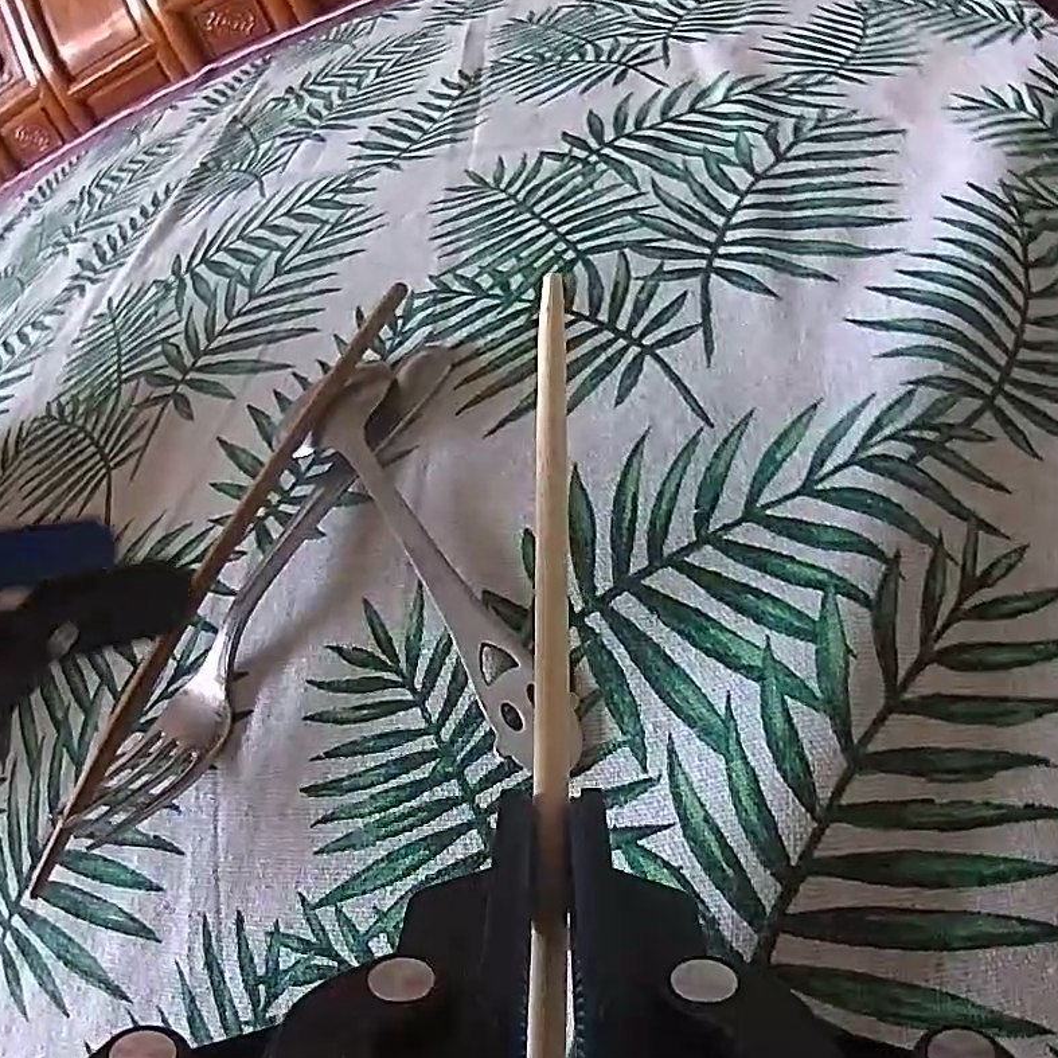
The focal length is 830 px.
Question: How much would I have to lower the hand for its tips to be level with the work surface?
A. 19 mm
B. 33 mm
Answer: B

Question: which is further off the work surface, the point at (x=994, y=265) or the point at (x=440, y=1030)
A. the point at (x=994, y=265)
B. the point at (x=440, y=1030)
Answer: B

